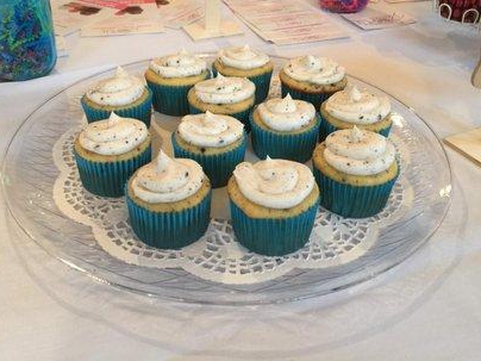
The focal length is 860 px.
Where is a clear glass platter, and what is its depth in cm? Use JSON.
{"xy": [180, 282], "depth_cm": 62.4}
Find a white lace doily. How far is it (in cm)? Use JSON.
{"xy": [220, 235], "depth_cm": 67.5}
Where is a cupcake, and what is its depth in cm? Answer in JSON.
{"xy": [273, 205], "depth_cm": 65.3}
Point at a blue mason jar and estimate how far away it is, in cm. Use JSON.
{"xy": [11, 18], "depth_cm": 83.8}
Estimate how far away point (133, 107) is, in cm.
78.7
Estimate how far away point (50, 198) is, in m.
0.697
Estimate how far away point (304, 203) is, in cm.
65.8
